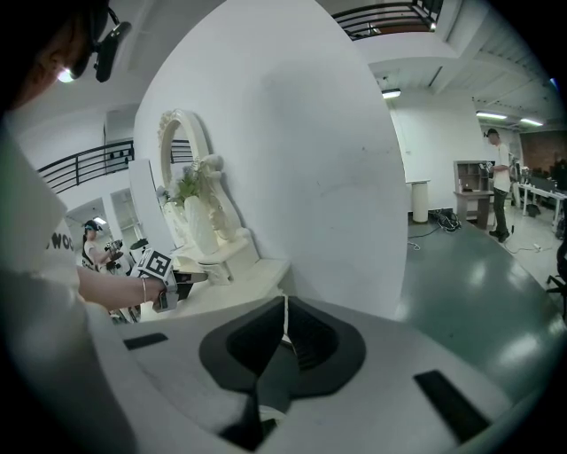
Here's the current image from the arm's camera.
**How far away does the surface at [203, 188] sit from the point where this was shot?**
about 43.6 cm

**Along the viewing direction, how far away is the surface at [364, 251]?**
about 29.6 cm

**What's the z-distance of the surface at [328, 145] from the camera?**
about 25.9 cm

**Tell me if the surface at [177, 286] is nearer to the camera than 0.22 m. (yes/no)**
no

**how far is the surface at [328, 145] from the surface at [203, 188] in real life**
about 43.5 cm

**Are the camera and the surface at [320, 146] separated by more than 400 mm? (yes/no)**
no

